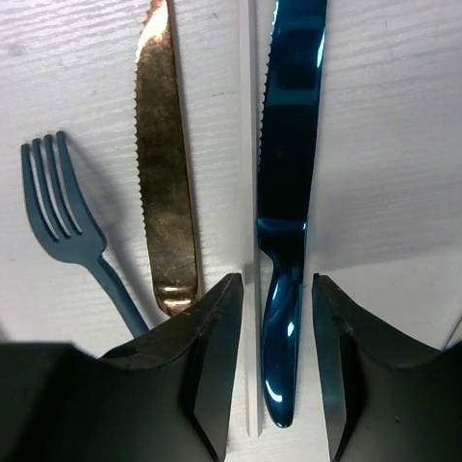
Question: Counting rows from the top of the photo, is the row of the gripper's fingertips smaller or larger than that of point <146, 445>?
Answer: Smaller.

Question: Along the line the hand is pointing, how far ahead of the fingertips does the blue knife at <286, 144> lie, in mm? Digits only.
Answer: 29

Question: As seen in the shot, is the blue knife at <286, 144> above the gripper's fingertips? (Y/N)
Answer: Y.

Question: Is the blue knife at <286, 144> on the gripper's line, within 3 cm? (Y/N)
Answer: N.

